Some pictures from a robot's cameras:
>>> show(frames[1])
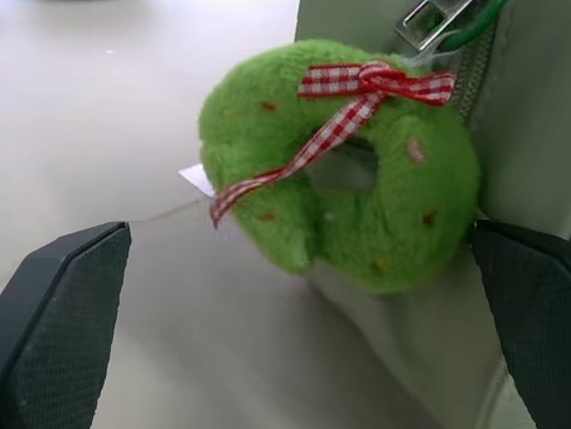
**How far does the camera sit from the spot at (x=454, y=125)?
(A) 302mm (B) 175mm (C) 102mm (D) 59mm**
C

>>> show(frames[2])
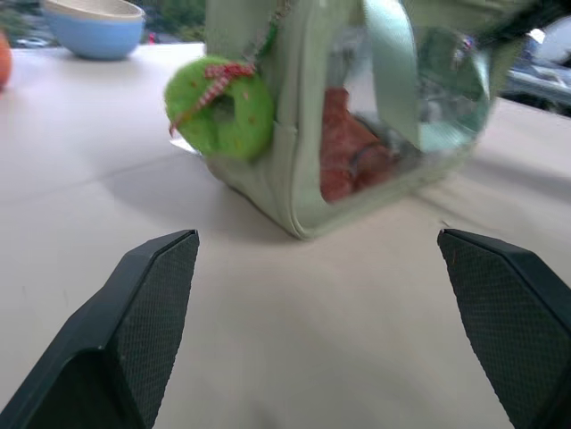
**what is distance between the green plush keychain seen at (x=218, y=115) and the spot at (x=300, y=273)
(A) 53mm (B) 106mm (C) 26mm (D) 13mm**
B

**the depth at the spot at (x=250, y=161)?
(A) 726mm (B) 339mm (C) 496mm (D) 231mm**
D

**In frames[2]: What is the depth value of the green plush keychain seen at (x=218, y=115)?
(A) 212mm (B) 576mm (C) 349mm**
A

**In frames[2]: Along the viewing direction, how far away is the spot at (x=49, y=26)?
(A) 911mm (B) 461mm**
B

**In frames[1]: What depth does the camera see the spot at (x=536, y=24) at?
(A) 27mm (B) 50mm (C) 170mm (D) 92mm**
D

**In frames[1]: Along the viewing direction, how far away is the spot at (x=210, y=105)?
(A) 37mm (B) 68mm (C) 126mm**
C

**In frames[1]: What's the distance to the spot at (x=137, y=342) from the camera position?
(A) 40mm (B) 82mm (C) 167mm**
C

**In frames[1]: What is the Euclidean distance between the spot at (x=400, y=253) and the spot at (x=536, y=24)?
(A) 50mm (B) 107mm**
A

